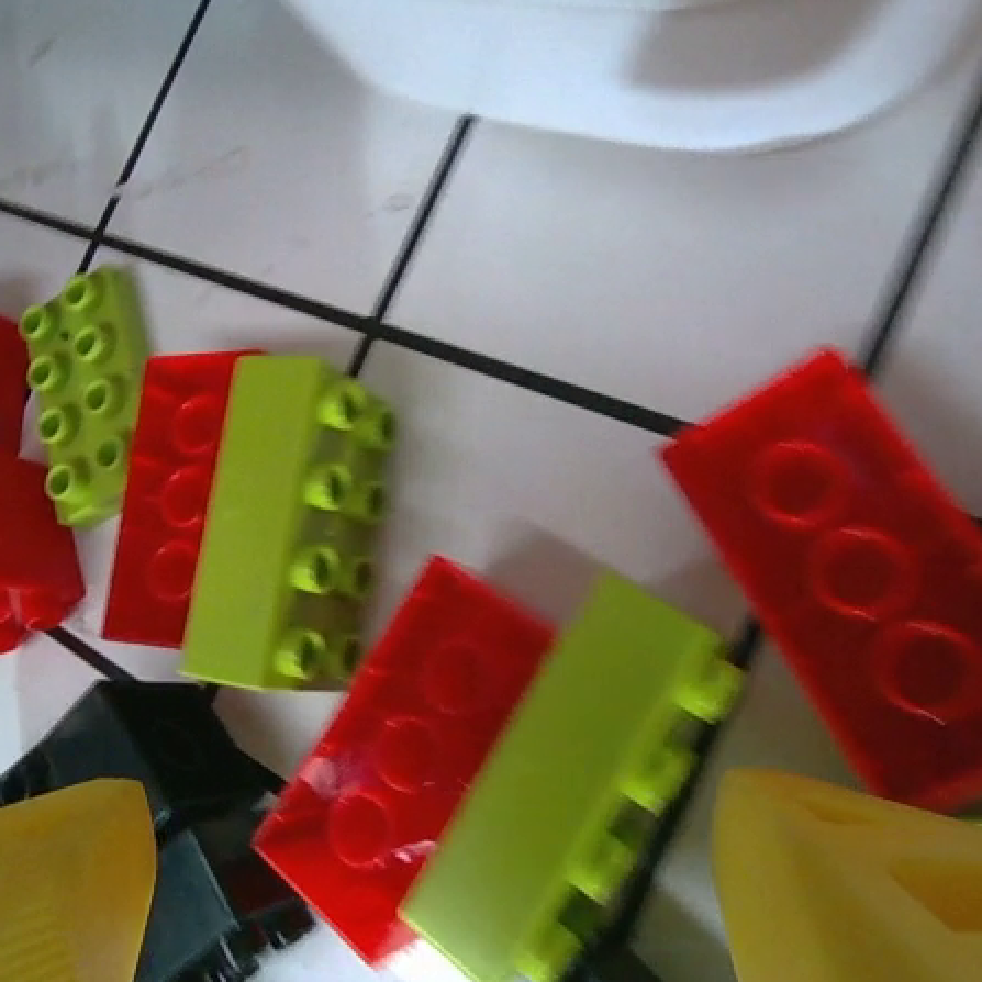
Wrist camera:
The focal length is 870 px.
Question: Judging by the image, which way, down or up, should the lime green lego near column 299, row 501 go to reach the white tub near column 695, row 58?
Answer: up

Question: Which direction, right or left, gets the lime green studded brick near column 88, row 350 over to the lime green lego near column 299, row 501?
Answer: right

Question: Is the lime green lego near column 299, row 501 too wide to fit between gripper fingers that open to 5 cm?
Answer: no

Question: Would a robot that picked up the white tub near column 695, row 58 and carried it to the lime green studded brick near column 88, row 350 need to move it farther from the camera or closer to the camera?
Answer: farther

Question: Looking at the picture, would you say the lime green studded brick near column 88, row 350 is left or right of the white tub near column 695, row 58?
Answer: left

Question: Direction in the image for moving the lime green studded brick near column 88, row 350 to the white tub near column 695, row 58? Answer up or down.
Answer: up

